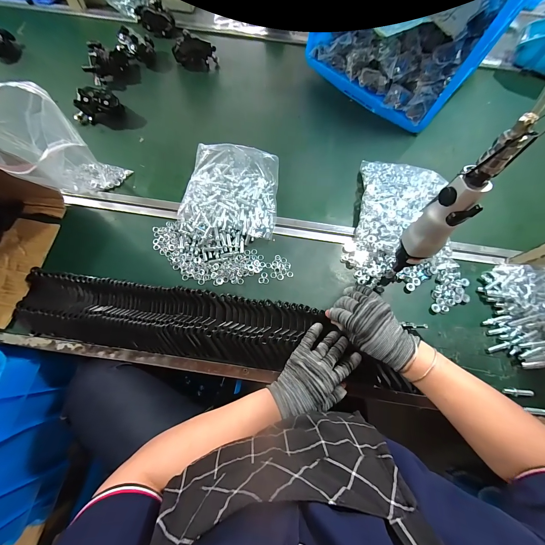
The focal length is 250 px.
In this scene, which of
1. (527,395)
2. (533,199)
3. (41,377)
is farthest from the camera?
(533,199)

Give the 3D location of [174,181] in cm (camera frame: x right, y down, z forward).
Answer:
(-22.3, -20.8, 56.5)

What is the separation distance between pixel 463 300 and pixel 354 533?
1.484ft

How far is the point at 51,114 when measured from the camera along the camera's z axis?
1.209 ft

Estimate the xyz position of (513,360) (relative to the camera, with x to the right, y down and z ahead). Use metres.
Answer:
(0.432, 0.157, 0.445)

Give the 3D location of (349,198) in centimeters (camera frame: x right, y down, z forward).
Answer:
(17.7, -17.0, 56.6)

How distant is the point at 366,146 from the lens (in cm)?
60.3

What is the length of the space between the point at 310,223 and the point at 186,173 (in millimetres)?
310

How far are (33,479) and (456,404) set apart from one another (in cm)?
78.7

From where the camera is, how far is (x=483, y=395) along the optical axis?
31.5 cm

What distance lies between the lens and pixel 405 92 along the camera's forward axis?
0.618 m

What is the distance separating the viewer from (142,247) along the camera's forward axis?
504 millimetres

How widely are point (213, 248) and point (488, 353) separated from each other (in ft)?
1.803

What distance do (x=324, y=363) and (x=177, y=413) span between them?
300 mm

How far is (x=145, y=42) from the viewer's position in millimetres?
672

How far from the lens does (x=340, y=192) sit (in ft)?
1.871

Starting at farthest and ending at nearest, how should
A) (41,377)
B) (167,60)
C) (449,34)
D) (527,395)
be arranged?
(167,60) > (449,34) > (41,377) > (527,395)

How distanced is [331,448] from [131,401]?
13.17 inches

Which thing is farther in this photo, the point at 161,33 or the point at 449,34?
the point at 161,33

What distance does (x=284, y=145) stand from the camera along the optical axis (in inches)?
24.01

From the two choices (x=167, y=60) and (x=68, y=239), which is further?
(x=167, y=60)

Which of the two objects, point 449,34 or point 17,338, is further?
point 449,34

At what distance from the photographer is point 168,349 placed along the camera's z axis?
16.88 inches
